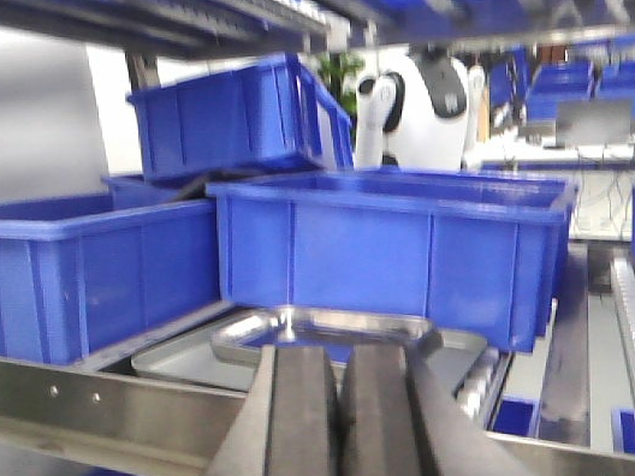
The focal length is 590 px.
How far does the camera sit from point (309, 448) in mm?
86

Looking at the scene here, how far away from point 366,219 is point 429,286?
0.12 metres

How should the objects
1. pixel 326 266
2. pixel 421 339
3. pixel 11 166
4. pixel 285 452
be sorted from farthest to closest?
pixel 11 166, pixel 326 266, pixel 421 339, pixel 285 452

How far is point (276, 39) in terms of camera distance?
136.0 cm

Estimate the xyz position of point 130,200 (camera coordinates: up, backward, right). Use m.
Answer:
(0.073, -1.136, -0.355)

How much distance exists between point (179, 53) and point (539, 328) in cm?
105.0

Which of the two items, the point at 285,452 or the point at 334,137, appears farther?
the point at 334,137

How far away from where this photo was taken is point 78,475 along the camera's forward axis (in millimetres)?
1117

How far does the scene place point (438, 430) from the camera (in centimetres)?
8.9

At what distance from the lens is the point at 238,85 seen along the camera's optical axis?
1.11 meters

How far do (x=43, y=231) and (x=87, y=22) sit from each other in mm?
706

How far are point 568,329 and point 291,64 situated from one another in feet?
2.14

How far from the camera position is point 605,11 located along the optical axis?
43.06 inches

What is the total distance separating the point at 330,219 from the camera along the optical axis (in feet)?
2.54

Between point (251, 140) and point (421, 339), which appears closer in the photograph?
point (421, 339)

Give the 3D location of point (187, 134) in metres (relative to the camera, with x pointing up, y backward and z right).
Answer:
(0.202, -1.148, -0.252)

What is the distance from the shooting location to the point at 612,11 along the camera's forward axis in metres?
1.09
